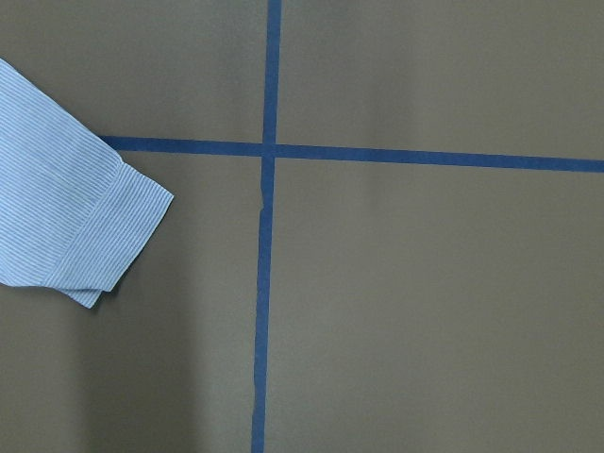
From where the picture was taken, the spot at (455, 125) is about 343 millimetres away.
The spot at (251, 225) sits 335 millimetres from the camera.
The distance from the camera to the spot at (25, 177) is 317 millimetres.
Along the camera's viewing axis, the spot at (121, 19) is 314 millimetres out.
In the real scene, the spot at (512, 335) and the spot at (25, 177) are separated by 399 millimetres, point to point.
The scene depth at the spot at (512, 335) is 361 millimetres.
From the viewpoint of this photo, the spot at (298, 124) is 331 millimetres away.
